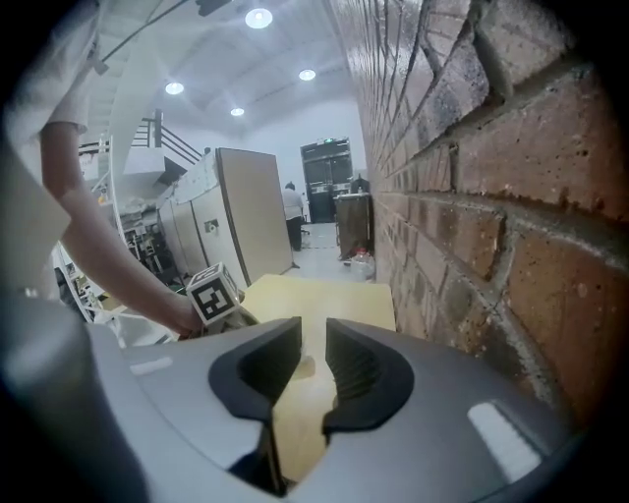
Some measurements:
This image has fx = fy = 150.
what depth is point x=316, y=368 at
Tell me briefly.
28.1 cm from the camera.
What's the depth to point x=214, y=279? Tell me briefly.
Estimated at 19.7 cm.
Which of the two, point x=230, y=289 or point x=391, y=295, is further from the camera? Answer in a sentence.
That's point x=391, y=295.
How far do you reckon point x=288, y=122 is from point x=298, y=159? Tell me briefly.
roughly 153.7 cm
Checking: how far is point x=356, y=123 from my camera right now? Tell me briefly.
About 406.7 cm.
